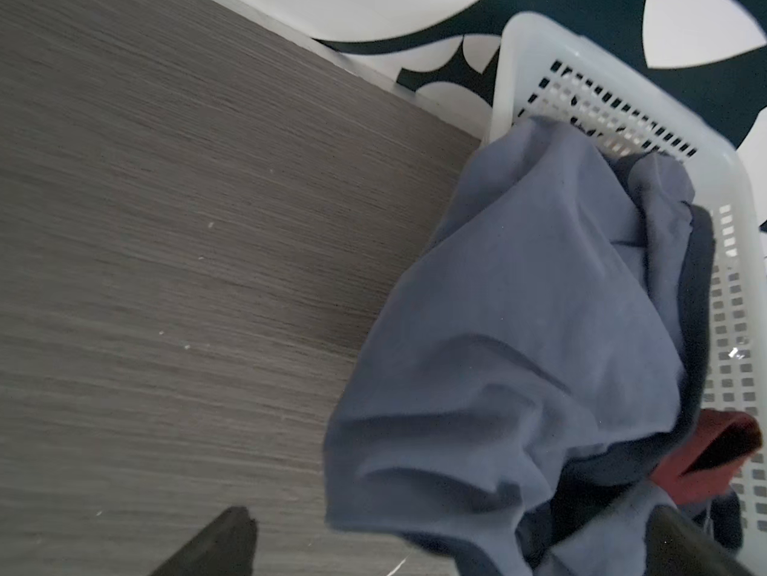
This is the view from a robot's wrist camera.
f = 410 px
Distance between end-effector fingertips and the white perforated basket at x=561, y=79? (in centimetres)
32.8
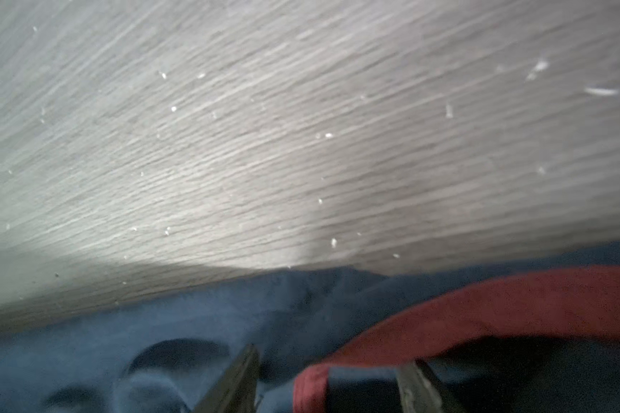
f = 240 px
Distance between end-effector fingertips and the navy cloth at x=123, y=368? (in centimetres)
13.2
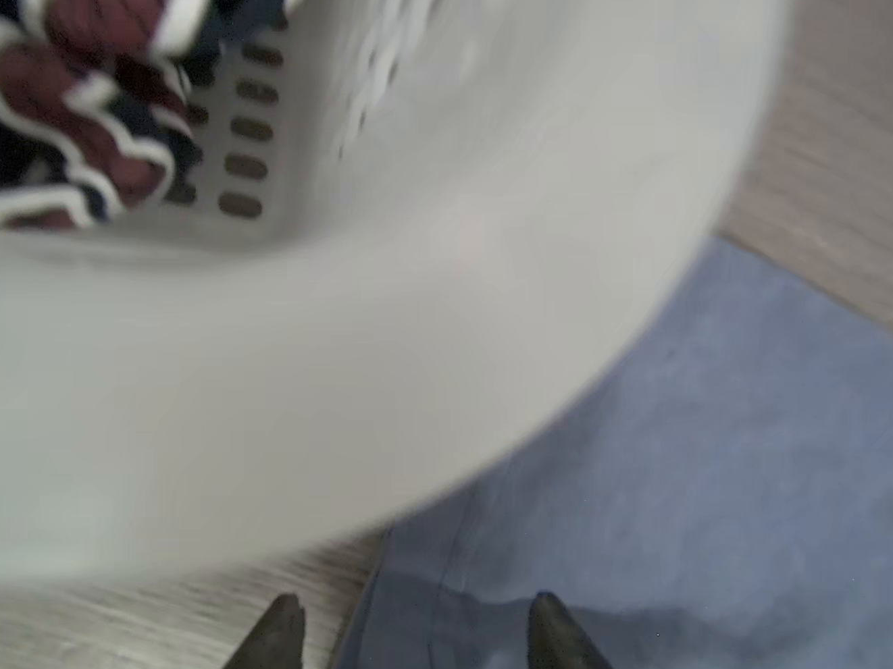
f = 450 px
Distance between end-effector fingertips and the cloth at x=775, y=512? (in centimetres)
13.0
